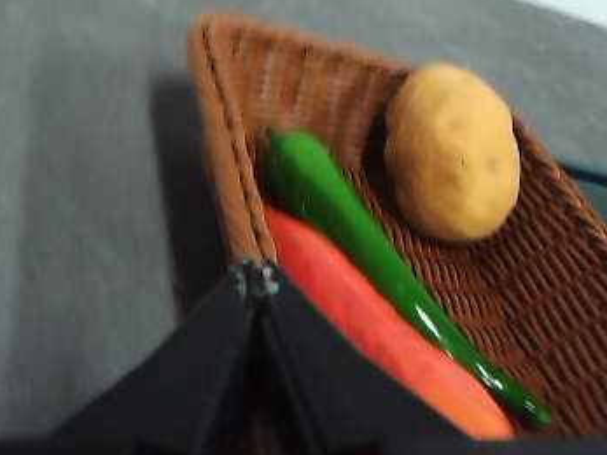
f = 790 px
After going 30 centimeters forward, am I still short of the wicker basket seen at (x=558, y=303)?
nope
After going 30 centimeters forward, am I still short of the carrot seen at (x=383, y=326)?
nope
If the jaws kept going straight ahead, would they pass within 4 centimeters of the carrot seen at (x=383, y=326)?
nope
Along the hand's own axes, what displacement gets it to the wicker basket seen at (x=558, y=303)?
right 13.4 centimeters / down 12.8 centimeters / forward 20.2 centimeters
